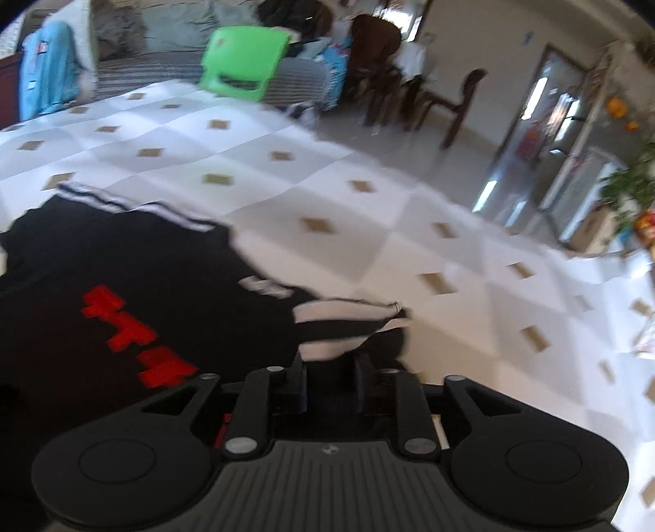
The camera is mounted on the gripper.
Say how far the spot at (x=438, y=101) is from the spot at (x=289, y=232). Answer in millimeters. Around 2476 mm.
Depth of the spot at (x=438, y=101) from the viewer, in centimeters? Around 210.1 cm.
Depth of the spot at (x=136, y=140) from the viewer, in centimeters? Around 45.3 cm.
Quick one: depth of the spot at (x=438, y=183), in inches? Around 65.1 in.
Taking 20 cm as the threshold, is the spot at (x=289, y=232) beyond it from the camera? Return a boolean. True
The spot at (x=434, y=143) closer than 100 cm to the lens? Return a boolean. False
